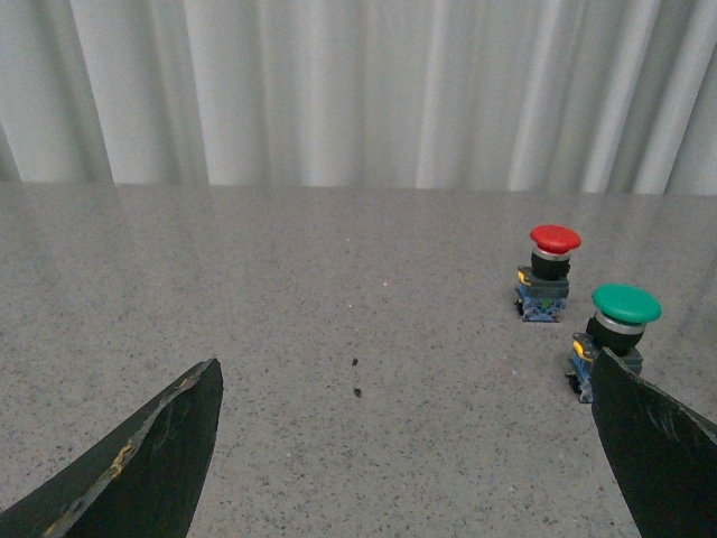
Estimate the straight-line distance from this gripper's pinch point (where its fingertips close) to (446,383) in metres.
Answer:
0.22

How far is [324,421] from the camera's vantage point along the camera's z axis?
0.923ft

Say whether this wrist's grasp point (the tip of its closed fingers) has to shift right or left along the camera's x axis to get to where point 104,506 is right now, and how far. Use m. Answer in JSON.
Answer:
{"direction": "left", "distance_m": 0.044}

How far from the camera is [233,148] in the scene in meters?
0.67

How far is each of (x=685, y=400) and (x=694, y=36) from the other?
0.52 metres

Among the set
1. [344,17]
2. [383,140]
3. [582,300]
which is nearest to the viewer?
[582,300]

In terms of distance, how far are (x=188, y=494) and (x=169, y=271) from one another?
40.4 centimetres

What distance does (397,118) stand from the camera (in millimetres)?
643

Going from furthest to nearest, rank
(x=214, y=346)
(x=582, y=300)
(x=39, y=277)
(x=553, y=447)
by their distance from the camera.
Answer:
1. (x=39, y=277)
2. (x=582, y=300)
3. (x=214, y=346)
4. (x=553, y=447)

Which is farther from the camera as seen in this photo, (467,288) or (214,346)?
(467,288)

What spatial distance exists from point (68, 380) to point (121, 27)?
0.51 metres

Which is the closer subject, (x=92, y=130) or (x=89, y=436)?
(x=89, y=436)

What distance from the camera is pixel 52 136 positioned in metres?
0.66

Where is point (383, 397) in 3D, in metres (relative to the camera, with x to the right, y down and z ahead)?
(0.017, 0.082, 0.301)

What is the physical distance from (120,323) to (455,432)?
0.933 feet

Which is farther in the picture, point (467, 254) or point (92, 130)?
point (92, 130)

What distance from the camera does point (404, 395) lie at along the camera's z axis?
0.30m

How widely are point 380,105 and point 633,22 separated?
0.34 m

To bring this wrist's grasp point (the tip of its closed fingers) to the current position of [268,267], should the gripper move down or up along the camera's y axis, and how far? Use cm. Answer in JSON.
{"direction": "up", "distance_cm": 3.0}

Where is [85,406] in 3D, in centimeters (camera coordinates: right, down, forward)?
(-18.0, 8.6, 29.3)

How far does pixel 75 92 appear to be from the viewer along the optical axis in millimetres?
647

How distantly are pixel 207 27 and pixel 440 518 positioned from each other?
2.038 feet

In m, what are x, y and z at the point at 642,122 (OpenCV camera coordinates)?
(0.411, -0.221, 0.640)

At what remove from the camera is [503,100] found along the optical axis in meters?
0.63

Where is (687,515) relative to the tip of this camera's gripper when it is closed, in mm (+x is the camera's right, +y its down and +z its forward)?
(46, 18, -28)

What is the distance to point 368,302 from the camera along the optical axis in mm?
403

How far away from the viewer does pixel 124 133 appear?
25.74 inches
